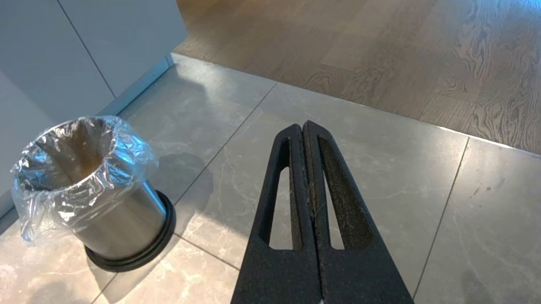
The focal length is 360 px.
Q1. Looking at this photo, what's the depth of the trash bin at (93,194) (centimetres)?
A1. 62.3 centimetres

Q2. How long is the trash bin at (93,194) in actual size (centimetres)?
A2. 34.6 centimetres

